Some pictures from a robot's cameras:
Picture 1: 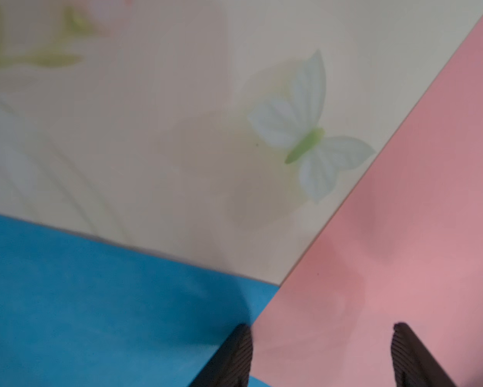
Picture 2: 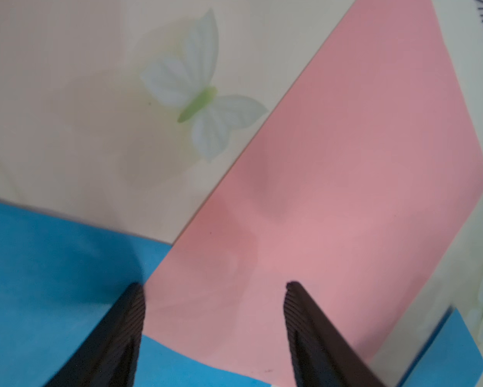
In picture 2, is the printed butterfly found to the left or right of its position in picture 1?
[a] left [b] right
a
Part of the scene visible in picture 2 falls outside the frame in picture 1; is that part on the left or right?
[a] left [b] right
b
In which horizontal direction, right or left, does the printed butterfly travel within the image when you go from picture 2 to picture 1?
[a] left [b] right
b
